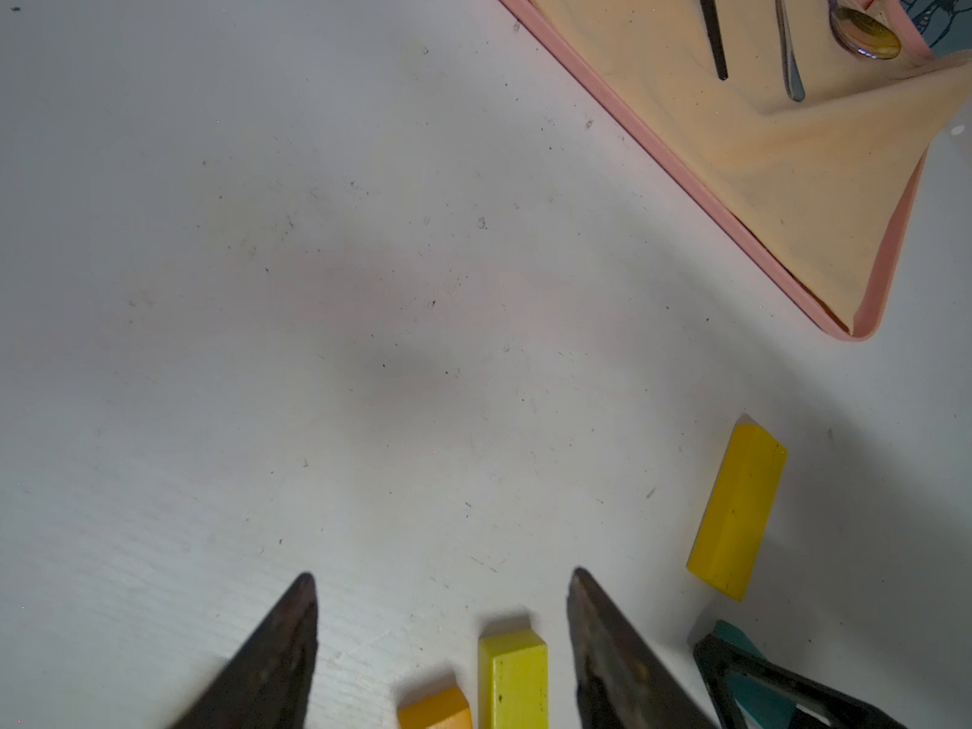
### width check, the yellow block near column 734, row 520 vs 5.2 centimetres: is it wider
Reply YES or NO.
NO

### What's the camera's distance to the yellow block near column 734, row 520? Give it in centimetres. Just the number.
23

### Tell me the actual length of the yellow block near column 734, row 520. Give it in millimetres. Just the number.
90

